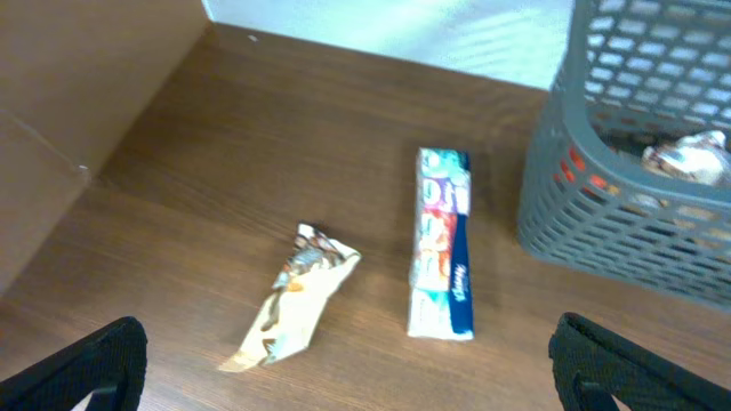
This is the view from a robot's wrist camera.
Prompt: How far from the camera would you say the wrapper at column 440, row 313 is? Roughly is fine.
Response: roughly 0.45 meters

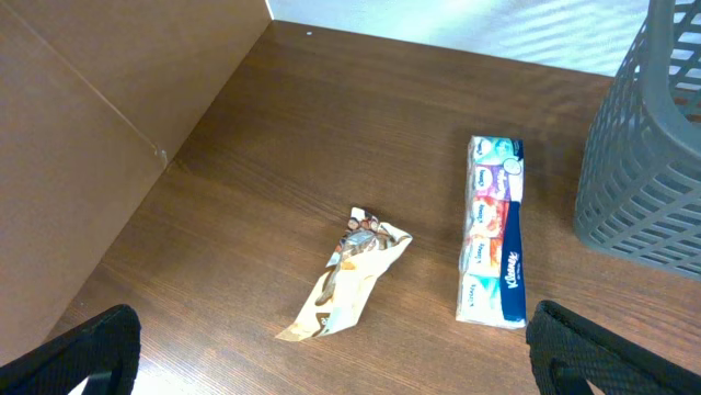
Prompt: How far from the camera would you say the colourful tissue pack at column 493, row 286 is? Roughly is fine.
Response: roughly 0.43 meters

